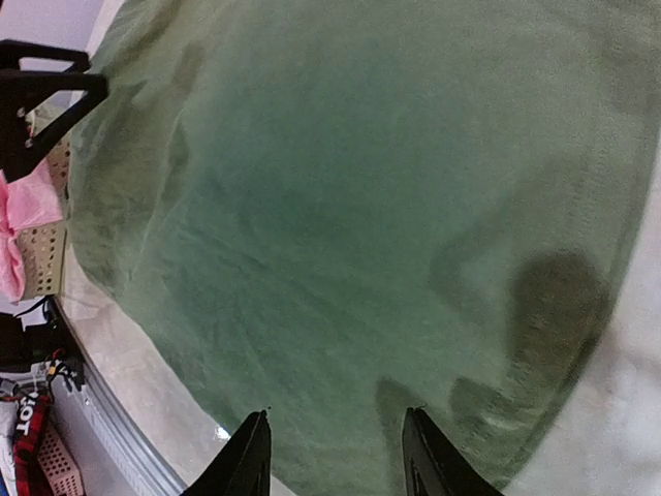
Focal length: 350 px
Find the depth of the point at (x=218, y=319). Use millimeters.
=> 225
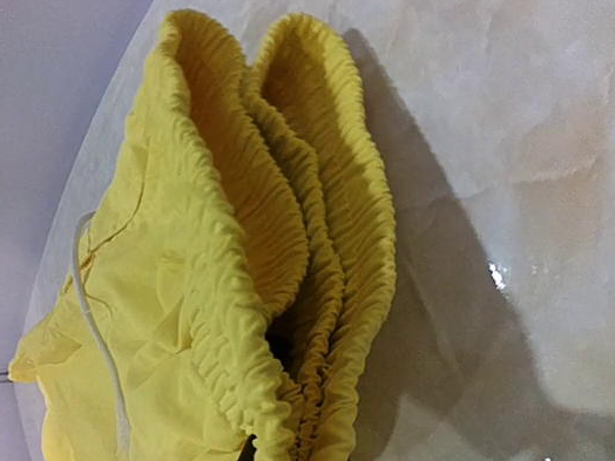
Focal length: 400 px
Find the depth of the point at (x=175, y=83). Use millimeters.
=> 113
